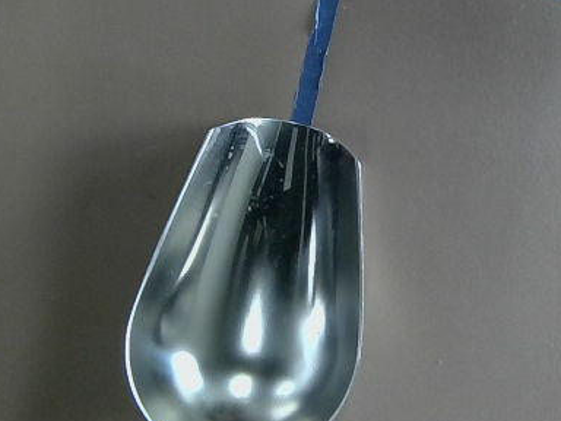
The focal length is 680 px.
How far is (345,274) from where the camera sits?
305 mm

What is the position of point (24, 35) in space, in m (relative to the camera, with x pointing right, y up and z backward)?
(-0.123, 0.084, -0.331)

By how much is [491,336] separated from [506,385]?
24mm

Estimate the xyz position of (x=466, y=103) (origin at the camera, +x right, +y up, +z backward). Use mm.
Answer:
(89, 51, -315)

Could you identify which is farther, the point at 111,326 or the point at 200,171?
the point at 111,326

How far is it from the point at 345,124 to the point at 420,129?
3.6cm

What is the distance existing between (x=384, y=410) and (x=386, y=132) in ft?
0.438

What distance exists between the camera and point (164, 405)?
29.5 cm

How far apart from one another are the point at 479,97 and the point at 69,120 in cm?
19.7

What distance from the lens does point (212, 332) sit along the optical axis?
0.304 meters

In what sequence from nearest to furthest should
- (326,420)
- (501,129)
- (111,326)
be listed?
(326,420) < (501,129) < (111,326)

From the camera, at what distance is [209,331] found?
30.4 centimetres

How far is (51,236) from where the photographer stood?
33.6 cm

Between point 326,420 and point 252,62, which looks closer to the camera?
point 326,420

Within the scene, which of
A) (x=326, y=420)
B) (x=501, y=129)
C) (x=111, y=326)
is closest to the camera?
(x=326, y=420)

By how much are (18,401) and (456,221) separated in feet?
0.748

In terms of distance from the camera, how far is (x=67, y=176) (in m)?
0.333

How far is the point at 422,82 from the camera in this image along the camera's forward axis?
12.44 inches

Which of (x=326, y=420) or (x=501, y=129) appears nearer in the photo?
(x=326, y=420)

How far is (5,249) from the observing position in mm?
338

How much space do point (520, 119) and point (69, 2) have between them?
8.80 inches

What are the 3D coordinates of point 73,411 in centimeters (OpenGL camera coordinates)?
(-9.9, -9.6, -34.0)

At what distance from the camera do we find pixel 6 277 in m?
0.339
